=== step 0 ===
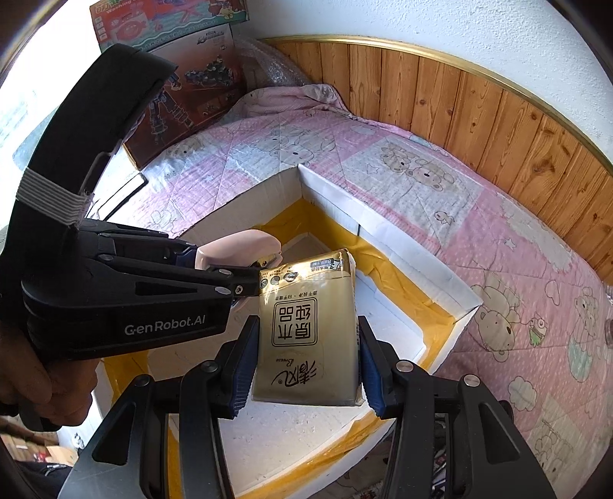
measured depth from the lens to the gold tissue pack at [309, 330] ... 4.0 inches
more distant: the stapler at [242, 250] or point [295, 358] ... the stapler at [242, 250]
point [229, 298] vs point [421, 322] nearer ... point [229, 298]
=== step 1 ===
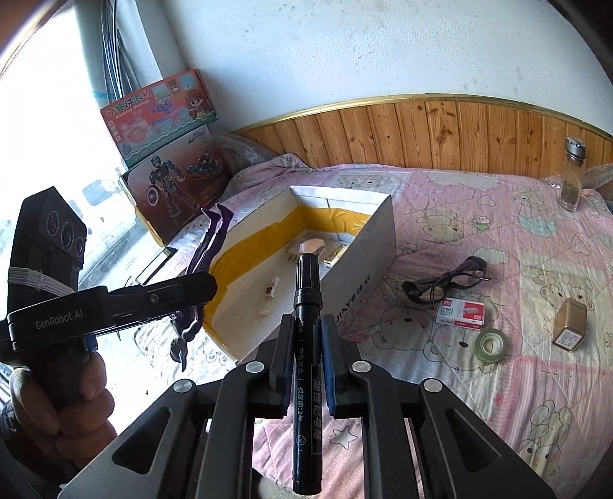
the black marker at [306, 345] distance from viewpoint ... 4.3 inches
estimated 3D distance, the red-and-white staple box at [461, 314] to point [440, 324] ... 1.3 inches
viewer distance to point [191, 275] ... 4.9 inches
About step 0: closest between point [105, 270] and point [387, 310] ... point [105, 270]
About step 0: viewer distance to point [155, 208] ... 16.4 inches
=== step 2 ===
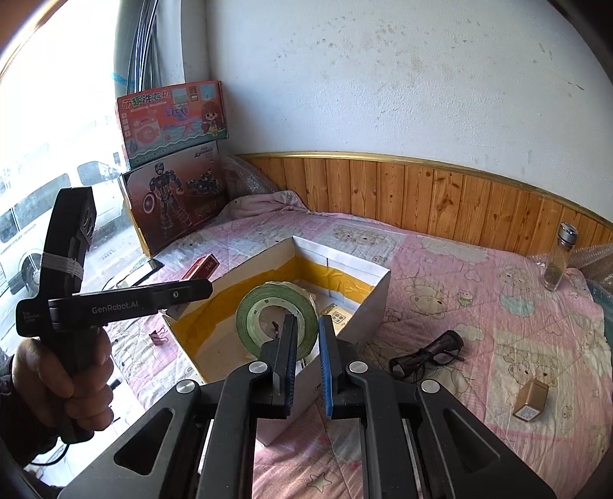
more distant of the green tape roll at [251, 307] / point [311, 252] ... point [311, 252]
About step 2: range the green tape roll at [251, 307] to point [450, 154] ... 26.7 inches
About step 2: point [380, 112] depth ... 22.7 inches
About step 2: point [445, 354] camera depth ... 13.2 inches
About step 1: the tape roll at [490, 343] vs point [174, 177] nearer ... the tape roll at [490, 343]
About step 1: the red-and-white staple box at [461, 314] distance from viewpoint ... 10.1 inches
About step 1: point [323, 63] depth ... 21.2 inches
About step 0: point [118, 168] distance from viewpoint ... 23.4 inches
